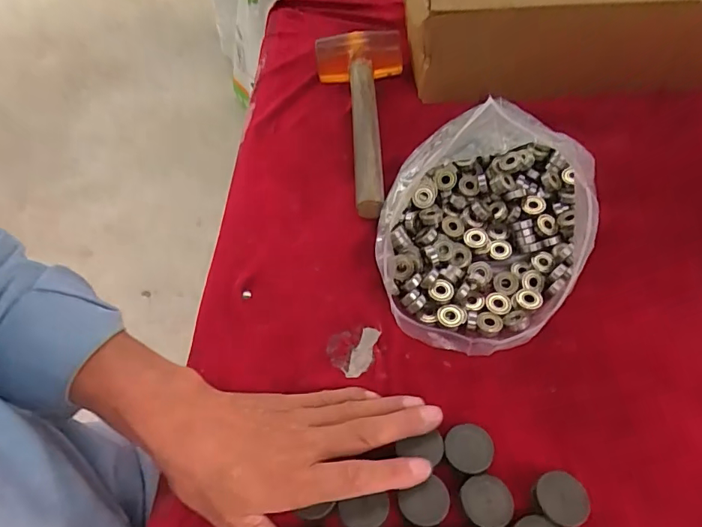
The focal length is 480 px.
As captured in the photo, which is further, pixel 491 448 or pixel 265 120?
pixel 265 120

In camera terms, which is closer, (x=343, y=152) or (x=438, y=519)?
(x=438, y=519)

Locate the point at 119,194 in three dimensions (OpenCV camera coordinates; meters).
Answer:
(-0.768, -0.228, 1.609)

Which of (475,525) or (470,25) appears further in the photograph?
(470,25)

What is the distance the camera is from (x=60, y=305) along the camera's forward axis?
0.336 meters

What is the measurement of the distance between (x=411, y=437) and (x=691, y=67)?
0.548m

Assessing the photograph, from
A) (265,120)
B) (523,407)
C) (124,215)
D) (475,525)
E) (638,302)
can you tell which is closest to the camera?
(475,525)

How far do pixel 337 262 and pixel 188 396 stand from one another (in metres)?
0.186

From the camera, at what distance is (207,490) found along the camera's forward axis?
29.5 centimetres

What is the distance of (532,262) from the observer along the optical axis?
1.422 feet

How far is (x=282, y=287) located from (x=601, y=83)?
18.06 inches

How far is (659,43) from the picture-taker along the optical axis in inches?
21.37

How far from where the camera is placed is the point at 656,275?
0.430 m

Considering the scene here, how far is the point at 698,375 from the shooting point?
37.7 centimetres

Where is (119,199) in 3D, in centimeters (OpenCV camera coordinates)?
(-76.7, -21.3, 160.7)

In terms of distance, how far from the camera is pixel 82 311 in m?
0.341

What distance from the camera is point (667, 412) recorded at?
0.359m

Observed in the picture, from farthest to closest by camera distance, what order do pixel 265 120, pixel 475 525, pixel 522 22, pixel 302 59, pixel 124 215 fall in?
pixel 124 215 > pixel 302 59 > pixel 265 120 > pixel 522 22 > pixel 475 525

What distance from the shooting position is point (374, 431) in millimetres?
326

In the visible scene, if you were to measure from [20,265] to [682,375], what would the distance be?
19.65 inches

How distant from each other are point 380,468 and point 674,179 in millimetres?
426

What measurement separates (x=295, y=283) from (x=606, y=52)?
0.435 m

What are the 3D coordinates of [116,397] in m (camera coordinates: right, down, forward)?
(-0.144, 0.082, 0.298)
